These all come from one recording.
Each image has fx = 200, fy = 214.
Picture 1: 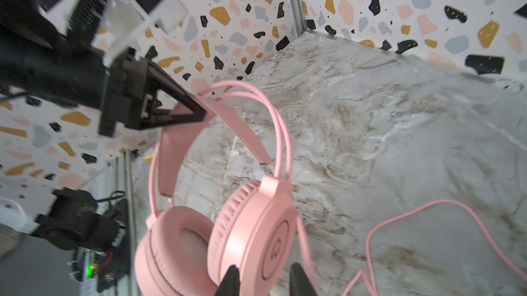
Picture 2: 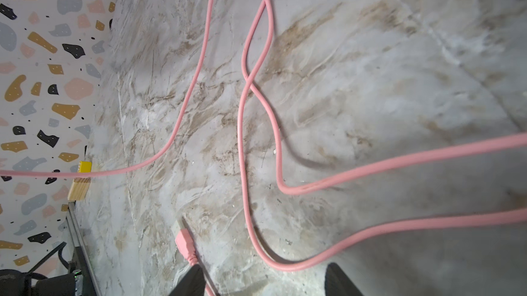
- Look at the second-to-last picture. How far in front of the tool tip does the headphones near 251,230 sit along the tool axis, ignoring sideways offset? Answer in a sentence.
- I'd say 5.4 cm.
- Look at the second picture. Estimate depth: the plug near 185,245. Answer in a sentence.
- The depth is 19.6 cm.
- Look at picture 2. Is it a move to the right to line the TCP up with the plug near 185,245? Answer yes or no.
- no
